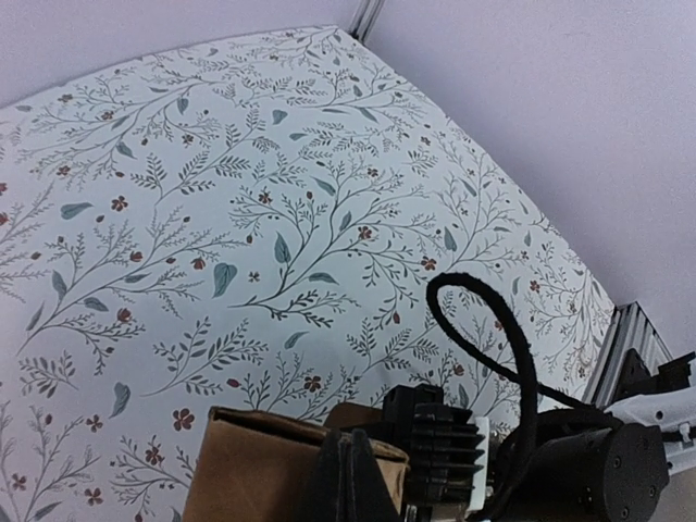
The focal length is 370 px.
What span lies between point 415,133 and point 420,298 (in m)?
0.261

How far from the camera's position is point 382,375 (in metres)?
0.305

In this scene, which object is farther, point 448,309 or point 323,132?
point 323,132

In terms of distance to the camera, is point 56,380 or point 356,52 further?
point 356,52

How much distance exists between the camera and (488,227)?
17.80 inches

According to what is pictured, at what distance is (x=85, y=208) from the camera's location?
28.3 cm

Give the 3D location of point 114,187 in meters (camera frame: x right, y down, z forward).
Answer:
(-0.220, -0.065, 0.304)

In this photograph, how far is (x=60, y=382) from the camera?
210 mm

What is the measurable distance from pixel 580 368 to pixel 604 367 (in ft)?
0.217

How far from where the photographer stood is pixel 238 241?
0.323 metres

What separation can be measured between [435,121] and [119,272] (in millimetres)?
482

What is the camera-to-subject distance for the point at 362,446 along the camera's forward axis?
8.2cm

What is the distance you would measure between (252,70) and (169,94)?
0.128m

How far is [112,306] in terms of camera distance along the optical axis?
0.255m

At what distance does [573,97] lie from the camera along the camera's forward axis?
1.494 feet

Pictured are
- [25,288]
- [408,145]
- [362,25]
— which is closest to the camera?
[25,288]

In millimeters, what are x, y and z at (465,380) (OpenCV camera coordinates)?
(116, 119, 329)
